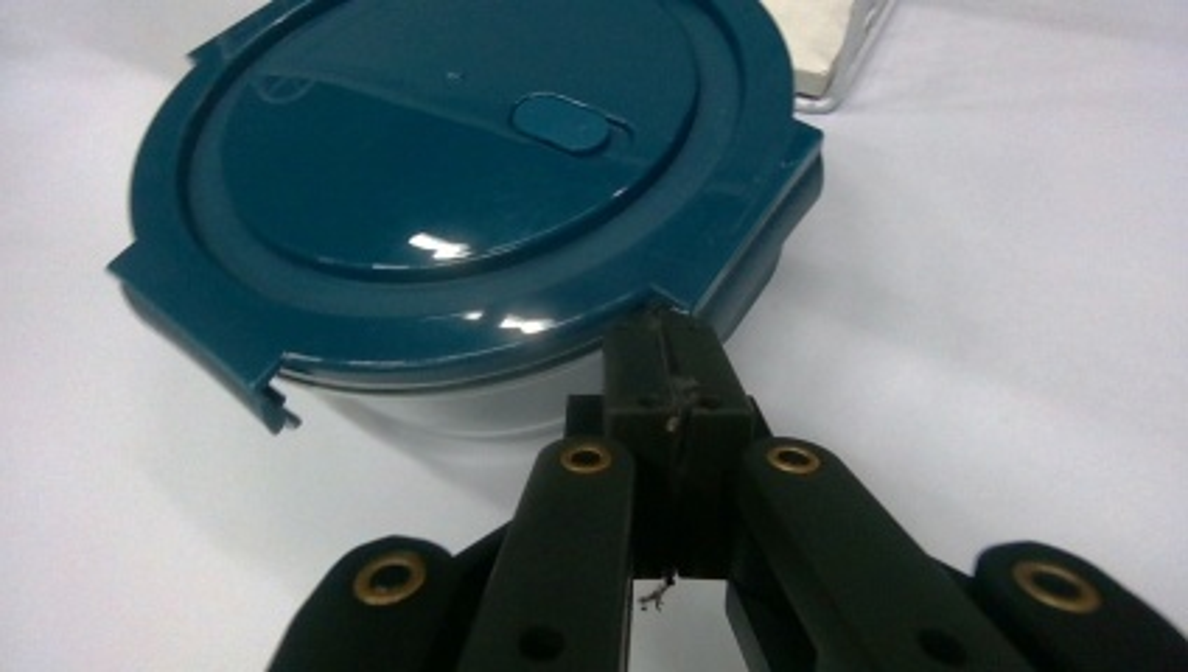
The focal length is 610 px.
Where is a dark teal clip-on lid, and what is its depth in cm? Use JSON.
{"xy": [452, 175], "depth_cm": 13.0}
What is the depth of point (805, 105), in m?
0.220
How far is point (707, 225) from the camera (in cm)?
10.7
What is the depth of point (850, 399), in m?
0.161
